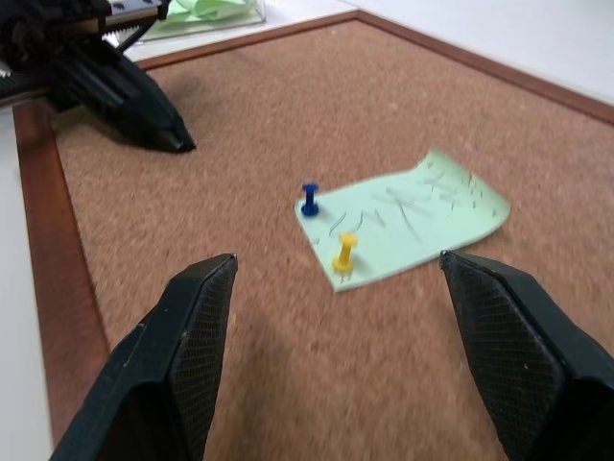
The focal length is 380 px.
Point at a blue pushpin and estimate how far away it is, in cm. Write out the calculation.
Location: (310, 208)
Edge pixels: (309, 183), (309, 216)
Size in the image = 216 - 183 = 33 px
True size ≈ 1.4 cm
Distance = focal length × true size / size in the image = 380 × 1.4 / 33 = 16.1 cm
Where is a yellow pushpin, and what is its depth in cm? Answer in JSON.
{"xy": [342, 264], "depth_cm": 14.0}
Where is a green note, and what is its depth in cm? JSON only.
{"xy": [425, 210], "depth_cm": 16.2}
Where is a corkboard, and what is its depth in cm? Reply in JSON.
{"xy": [355, 375], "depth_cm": 11.3}
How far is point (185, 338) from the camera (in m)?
0.07
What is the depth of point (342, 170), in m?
0.18
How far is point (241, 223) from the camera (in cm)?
15.9
